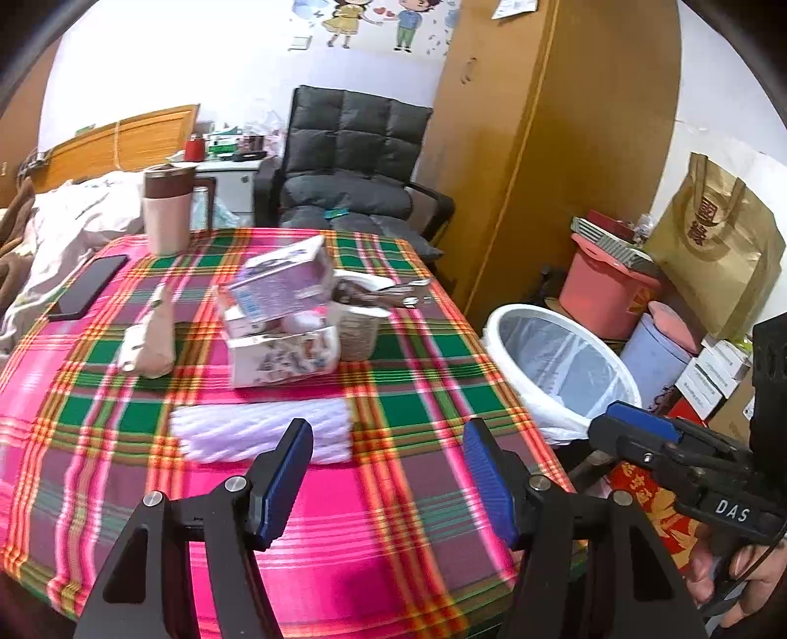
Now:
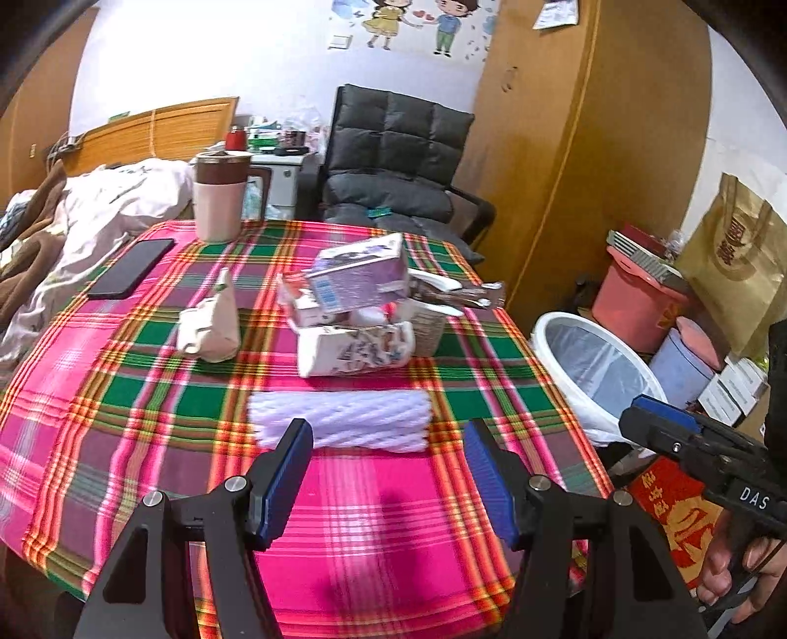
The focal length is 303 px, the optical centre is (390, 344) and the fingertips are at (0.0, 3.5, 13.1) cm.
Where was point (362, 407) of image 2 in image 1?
[278, 418]
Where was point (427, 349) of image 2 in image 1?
[359, 353]
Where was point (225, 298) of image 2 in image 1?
[159, 315]
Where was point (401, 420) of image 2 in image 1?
[317, 431]
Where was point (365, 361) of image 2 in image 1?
[287, 370]
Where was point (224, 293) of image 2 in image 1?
[158, 309]
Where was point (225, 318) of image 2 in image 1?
[159, 335]
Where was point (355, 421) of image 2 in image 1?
[272, 433]
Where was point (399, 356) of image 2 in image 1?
[323, 363]
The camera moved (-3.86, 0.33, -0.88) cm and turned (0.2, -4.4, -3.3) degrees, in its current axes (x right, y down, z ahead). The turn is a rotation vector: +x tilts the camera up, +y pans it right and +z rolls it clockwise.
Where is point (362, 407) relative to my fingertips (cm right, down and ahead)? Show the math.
Same point in image 1: (278, 418)
Lens distortion: too large to triangulate
Depth ≈ 17.7 cm
Right of the camera = (x - centre x) · depth / focal length = (362 - 390) · 17.7 / 303 = -1.6 cm
Down from the camera = (y - centre y) · depth / focal length = (407 - 344) · 17.7 / 303 = 3.7 cm
Offset = (right, down, depth) - fingertips = (-1.6, 3.7, 17.7) - (0.0, 3.5, 13.1) = (-1.6, 0.2, 4.6) cm
Between the fingers? no
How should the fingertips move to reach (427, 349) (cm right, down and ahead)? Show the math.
Same point in image 1: (359, 353)
Lens distortion: small
Corrected for the turn = (359, 353) rotated by (-0.2, 4.4, 3.3) degrees = (382, 353)
Shift in x = 382 - 427 = -45 px
Pixels from centre = 382 - 390 = -8 px
Depth = (focal length · move right - pixels from centre · move ahead) / shift = (303 · (-3.86) - (-8) · (-0.88)) / (-45) = (-1169.58 - 7.04) / (-45) = -1176.62 / (-45) = 26.1 cm
Right of the camera = (x - centre x) · depth / focal length = (427 - 390) · 26.1 / 303 = 3.2 cm
Down from the camera = (y - centre y) · depth / focal length = (349 - 344) · 26.1 / 303 = 0.4 cm
Offset = (right, down, depth) - fingertips = (3.2, 0.4, 26.1) - (0.0, 3.5, 13.1) = (3.2, -3.1, 13.0) cm
Between the fingers? no
